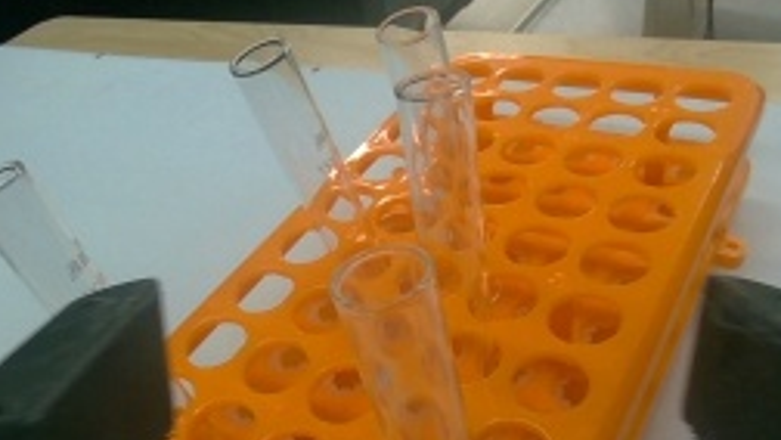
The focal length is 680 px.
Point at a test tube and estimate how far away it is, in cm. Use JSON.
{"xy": [382, 283], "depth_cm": 10.3}
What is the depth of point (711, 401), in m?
0.089
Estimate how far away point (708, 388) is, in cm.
8.9
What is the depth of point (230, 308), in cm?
20.0
